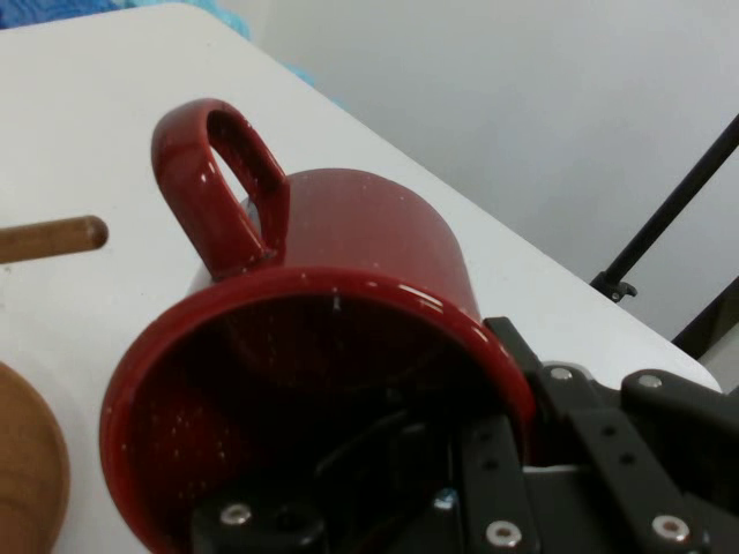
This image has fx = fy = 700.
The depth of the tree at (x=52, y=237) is 18 cm.
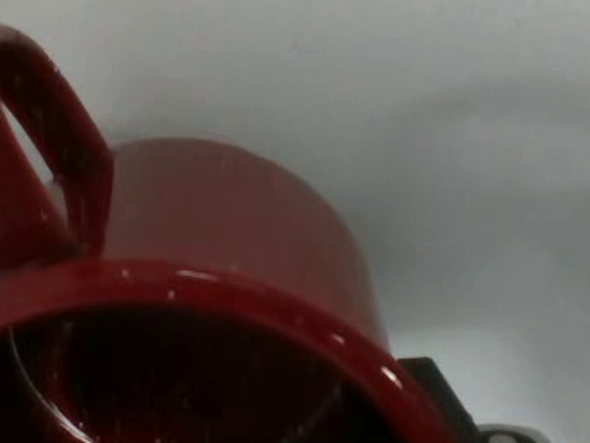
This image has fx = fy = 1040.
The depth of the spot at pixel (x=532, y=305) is 25 cm.
